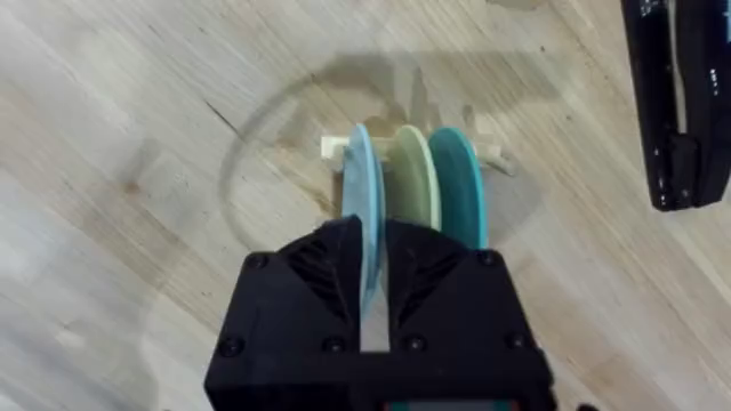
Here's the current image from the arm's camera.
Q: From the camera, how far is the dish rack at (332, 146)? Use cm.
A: Around 28.2 centimetres.
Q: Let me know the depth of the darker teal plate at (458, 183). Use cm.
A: Around 22.5 centimetres.
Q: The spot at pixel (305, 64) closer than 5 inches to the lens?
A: No.
